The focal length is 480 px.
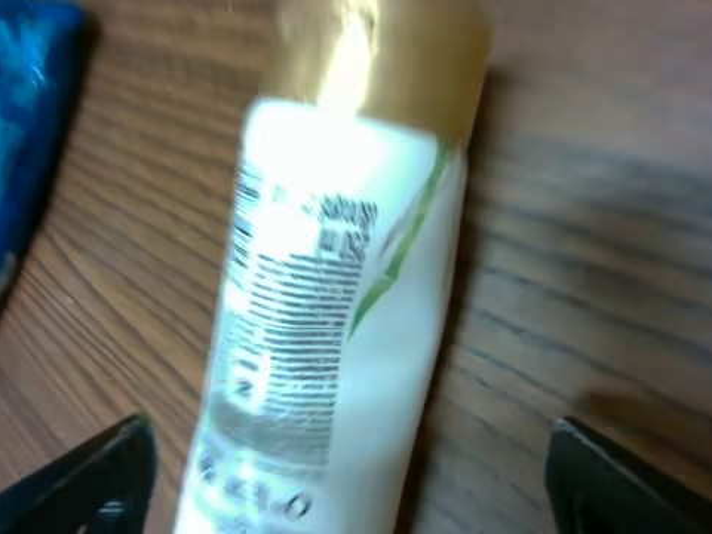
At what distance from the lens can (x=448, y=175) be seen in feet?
0.323

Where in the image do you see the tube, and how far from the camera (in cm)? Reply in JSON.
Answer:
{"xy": [324, 297], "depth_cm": 9.4}

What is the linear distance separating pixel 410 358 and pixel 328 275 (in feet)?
0.091

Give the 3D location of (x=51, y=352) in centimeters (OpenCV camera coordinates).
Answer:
(-12.8, 3.6, 19.8)

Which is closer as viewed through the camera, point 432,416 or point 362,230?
point 362,230

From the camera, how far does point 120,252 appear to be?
17.9cm

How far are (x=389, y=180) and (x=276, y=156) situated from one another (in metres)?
0.022

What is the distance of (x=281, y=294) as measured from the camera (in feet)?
0.307

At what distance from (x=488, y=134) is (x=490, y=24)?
0.090 ft

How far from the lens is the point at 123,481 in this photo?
82 mm

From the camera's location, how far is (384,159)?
0.295 ft

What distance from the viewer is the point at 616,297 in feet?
0.350

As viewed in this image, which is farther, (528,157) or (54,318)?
(54,318)

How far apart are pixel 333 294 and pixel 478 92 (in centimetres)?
5.4

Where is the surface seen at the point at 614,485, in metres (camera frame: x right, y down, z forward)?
(0.038, 0.032, 0.071)

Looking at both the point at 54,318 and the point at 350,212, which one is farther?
the point at 54,318

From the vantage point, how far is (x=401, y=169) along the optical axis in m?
0.091

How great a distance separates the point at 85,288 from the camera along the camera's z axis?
0.189 meters
